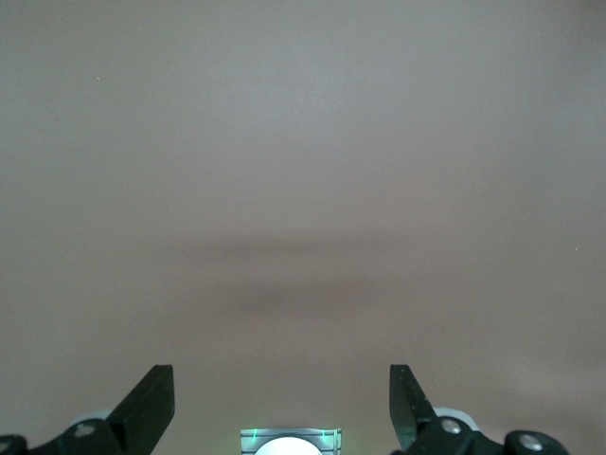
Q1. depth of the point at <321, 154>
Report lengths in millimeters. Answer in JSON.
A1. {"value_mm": 597}

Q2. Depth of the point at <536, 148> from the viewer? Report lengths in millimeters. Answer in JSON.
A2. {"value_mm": 602}

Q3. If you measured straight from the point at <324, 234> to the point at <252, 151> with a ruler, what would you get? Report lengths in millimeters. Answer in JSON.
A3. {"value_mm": 182}

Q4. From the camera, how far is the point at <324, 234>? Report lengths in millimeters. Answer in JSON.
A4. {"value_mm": 625}

